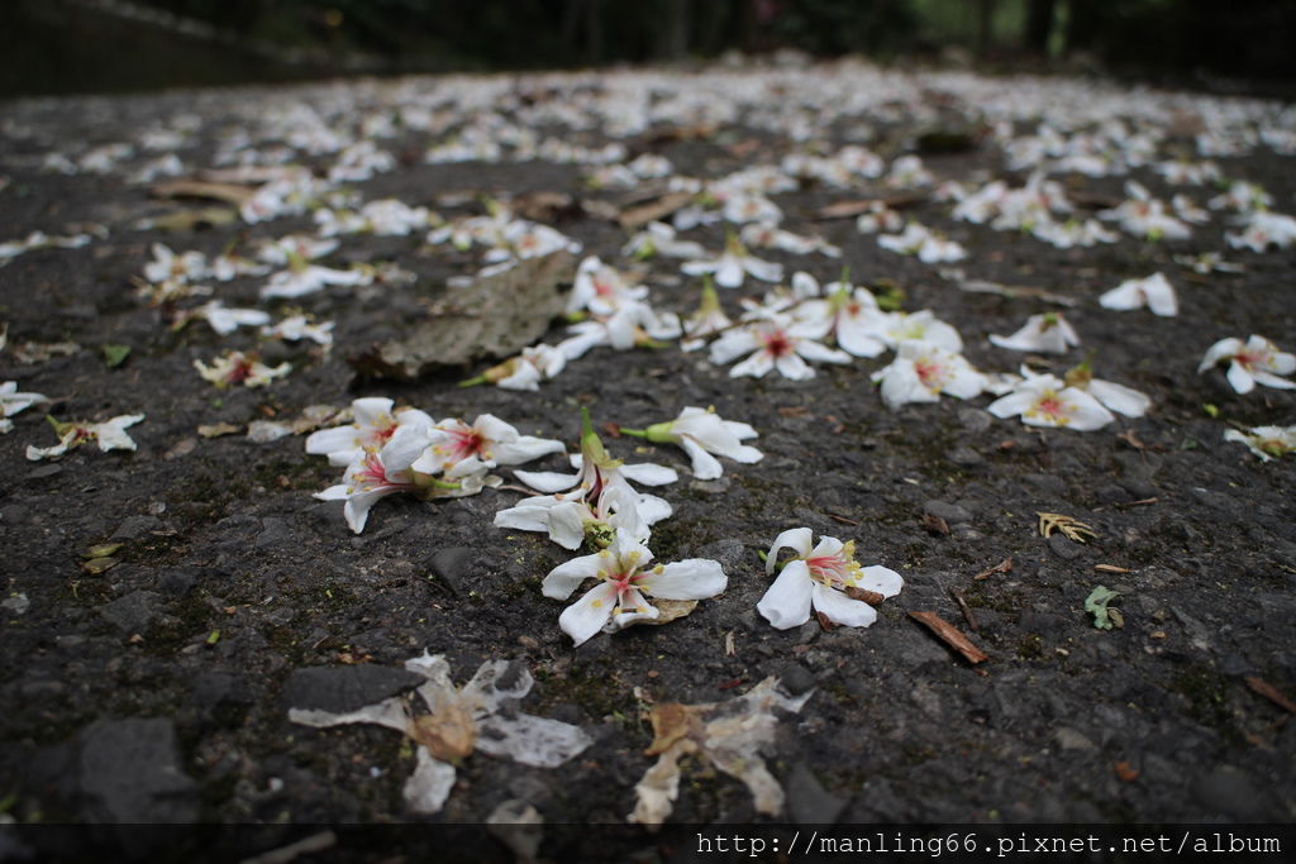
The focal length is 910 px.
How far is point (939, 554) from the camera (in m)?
0.239
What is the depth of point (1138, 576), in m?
0.229
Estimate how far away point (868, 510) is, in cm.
25.6
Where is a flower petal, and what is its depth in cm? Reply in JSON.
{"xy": [687, 581], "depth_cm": 21.7}
